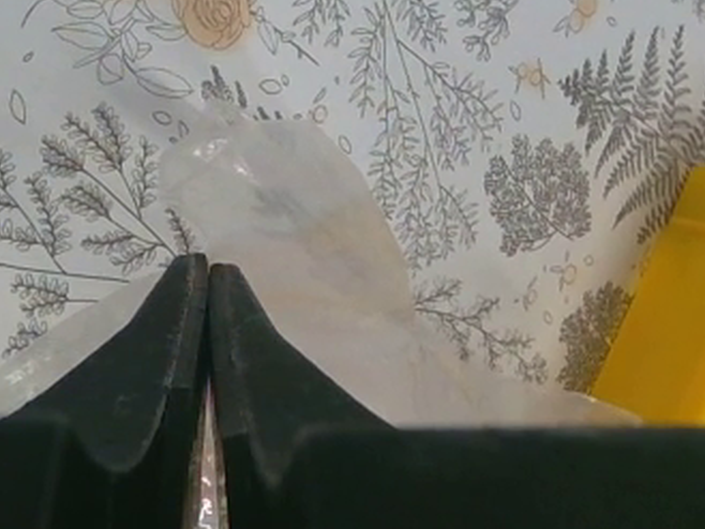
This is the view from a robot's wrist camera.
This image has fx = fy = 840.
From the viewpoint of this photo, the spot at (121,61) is 0.248 meters away.
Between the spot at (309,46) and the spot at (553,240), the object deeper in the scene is the spot at (553,240).
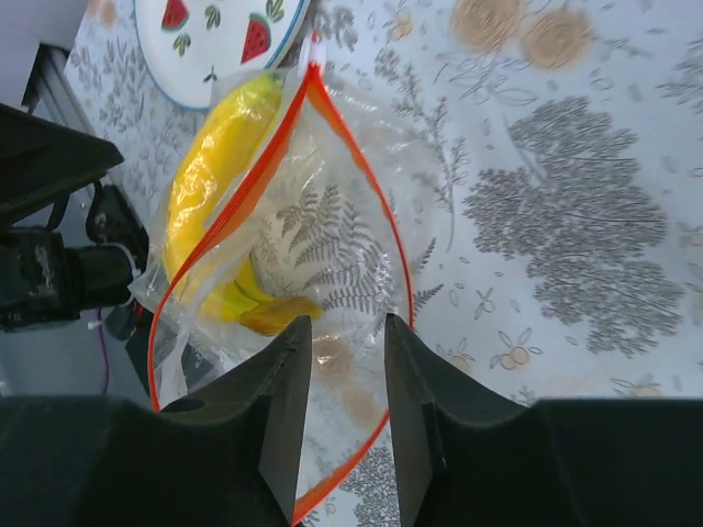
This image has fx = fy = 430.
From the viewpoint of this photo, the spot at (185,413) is 0.068 meters away.
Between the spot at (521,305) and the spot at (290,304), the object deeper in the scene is the spot at (290,304).
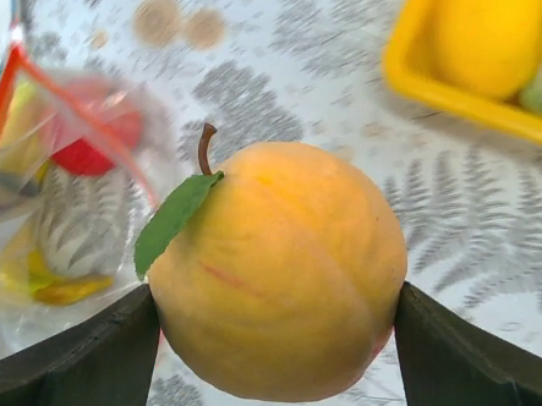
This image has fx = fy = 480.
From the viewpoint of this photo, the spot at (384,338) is 0.139 meters away.
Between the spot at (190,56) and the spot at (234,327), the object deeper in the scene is the spot at (190,56).
